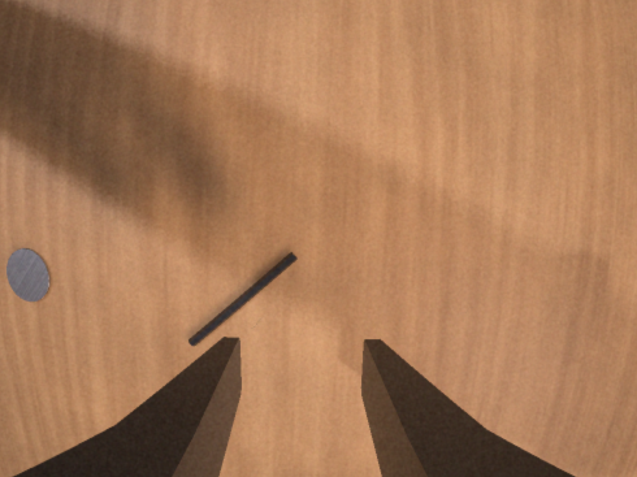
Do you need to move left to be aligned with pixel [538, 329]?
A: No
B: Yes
A: No
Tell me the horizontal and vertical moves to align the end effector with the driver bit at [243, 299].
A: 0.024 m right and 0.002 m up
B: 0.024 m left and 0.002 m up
B: 0.024 m left and 0.002 m up
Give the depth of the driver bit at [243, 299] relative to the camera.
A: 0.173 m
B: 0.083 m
A: 0.173 m
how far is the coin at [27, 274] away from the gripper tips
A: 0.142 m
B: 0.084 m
A: 0.142 m
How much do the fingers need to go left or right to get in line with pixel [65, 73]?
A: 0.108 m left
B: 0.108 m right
A: 0.108 m left
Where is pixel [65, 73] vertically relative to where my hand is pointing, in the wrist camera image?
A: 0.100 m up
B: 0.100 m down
A: 0.100 m up
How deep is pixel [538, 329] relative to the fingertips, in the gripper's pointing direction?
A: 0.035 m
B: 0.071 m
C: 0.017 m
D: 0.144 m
B: 0.071 m
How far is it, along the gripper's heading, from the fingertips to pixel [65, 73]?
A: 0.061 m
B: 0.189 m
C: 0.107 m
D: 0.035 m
A: 0.061 m
